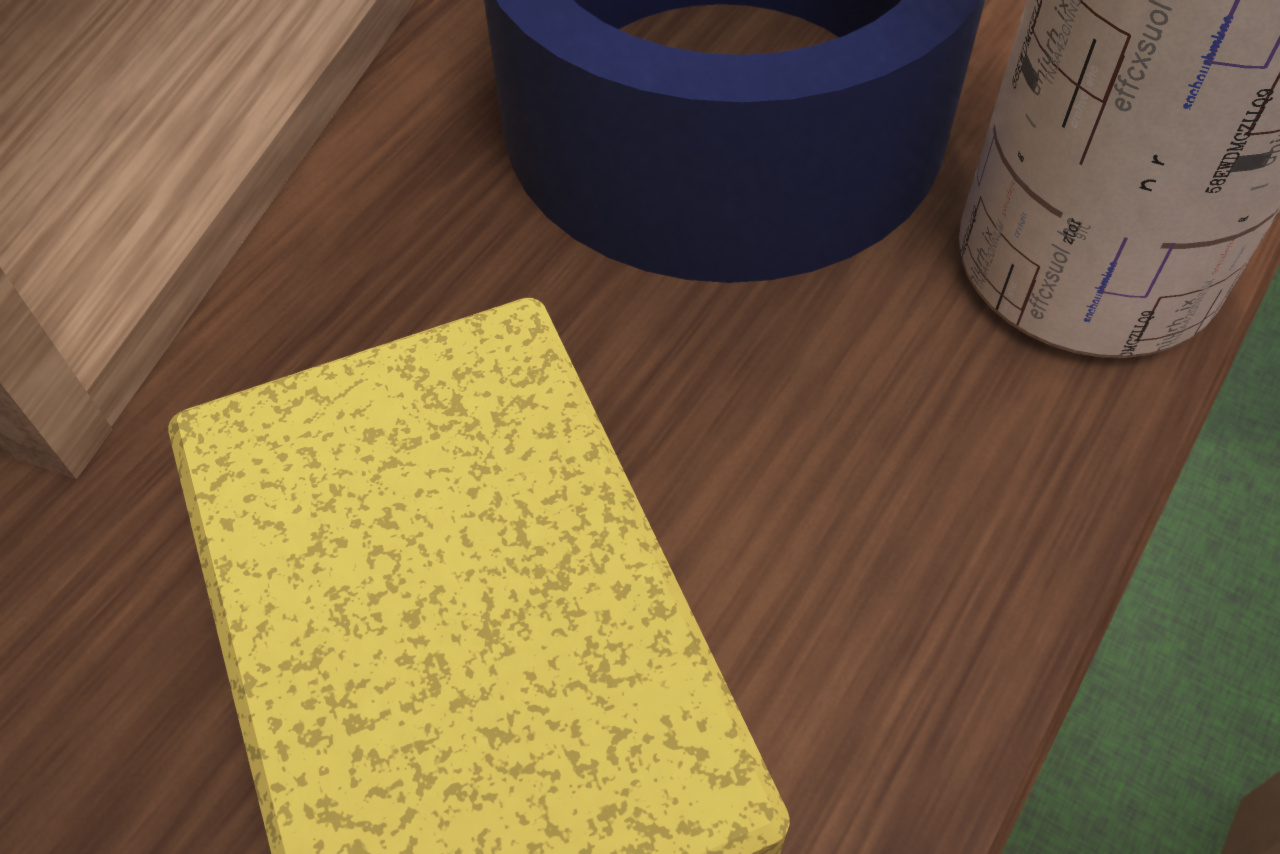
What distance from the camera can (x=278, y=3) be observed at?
0.281 m

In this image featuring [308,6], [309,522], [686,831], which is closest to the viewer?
[686,831]

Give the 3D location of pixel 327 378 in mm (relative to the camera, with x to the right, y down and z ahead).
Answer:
(-49, -8, 189)

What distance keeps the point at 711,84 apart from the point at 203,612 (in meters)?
0.127

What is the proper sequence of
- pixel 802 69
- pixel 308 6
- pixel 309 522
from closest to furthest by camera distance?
pixel 309 522, pixel 802 69, pixel 308 6

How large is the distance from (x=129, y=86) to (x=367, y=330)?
82 millimetres

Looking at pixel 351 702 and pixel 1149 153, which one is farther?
pixel 1149 153

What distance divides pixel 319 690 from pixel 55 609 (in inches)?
3.05

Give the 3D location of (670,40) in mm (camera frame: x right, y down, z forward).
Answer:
(7, -92, 291)

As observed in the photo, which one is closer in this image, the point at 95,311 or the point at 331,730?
the point at 331,730

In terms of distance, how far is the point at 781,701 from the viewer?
0.200 metres

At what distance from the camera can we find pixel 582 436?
0.599 feet

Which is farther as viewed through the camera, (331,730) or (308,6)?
(308,6)

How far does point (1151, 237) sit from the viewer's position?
20.5 cm

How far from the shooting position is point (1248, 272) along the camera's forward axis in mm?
249

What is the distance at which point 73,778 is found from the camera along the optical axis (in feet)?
0.641

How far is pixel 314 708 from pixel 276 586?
0.064 feet

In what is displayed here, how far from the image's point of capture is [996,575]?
8.35 inches

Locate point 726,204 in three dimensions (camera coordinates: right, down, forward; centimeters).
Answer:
(1.6, -4.2, 23.0)

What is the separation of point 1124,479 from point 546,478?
111mm

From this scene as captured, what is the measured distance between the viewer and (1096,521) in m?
0.218

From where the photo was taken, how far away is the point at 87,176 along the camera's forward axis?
0.251 meters

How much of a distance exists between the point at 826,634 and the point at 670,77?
0.100 metres
